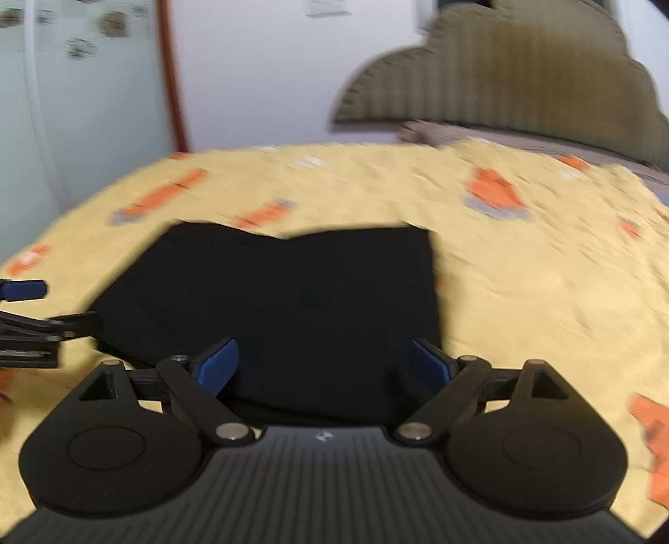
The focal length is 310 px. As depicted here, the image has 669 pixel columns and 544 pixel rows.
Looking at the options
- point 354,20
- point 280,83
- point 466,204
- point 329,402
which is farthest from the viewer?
point 280,83

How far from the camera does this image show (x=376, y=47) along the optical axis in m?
1.00

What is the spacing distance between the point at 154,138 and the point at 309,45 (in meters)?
0.80

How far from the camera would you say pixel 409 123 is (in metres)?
1.13

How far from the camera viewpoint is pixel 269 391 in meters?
0.16

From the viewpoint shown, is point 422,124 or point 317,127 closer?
point 422,124

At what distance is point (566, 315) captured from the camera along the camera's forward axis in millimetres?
207

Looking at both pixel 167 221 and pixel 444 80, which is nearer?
pixel 167 221

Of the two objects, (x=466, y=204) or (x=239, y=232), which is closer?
(x=239, y=232)

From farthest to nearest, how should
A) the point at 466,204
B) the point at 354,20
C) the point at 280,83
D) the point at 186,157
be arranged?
the point at 280,83 → the point at 354,20 → the point at 186,157 → the point at 466,204

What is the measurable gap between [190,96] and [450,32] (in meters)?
1.18

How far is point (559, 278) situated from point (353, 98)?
3.697ft

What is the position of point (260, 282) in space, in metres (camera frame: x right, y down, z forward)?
(-0.057, 0.011, 0.255)

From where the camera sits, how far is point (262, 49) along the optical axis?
1.06 m

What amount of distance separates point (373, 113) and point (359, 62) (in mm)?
227

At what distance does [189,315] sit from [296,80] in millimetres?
1226

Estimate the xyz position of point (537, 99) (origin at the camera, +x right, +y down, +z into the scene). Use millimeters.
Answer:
(876, -713, 933)

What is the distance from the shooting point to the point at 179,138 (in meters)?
1.29

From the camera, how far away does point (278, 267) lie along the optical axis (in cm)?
26.9

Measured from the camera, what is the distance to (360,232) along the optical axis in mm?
303

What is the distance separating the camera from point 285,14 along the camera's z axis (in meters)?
0.96

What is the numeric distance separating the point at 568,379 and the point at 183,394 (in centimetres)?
23.1

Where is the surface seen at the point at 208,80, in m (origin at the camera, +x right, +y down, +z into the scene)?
(-0.551, -0.868, 1.154)
